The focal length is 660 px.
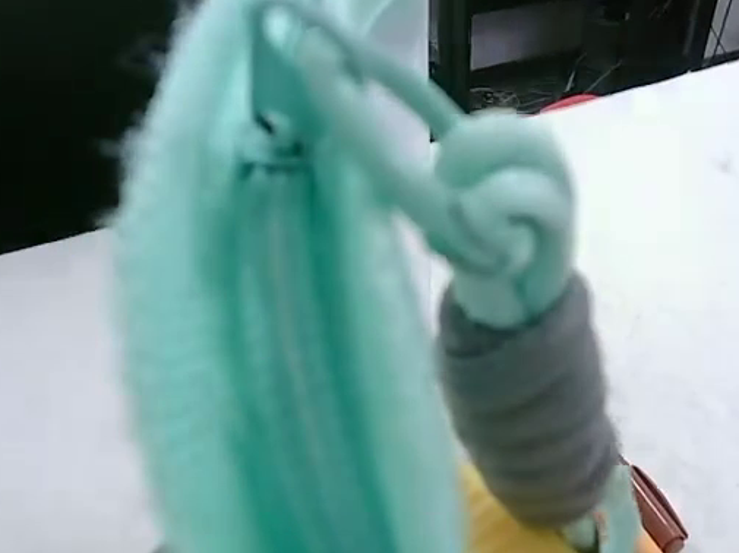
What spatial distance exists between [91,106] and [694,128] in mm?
502

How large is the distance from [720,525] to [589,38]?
6.559ft

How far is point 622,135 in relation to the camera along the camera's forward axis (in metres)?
0.554

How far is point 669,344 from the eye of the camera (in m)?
0.348

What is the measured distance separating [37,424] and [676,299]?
1.131 feet

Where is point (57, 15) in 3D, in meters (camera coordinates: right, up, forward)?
(-0.222, 0.186, 0.491)

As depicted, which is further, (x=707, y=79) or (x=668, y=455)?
(x=707, y=79)

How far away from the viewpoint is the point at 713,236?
42.9 cm

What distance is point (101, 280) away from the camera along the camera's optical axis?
0.399 meters

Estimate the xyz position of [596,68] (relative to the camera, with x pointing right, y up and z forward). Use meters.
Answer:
(0.694, 0.637, 2.026)

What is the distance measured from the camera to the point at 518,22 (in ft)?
6.546

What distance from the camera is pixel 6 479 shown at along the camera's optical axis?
0.290 meters

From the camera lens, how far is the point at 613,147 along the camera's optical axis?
0.537 m

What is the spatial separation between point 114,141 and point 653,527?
510 mm

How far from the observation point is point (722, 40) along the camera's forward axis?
2078mm

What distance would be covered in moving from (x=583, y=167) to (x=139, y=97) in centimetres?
36.4

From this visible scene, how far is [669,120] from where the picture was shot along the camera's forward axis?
57.4cm

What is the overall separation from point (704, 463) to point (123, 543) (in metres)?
0.247

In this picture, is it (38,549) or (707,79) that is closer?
(38,549)

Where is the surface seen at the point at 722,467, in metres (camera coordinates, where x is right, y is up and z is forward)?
(0.155, -0.084, 0.282)
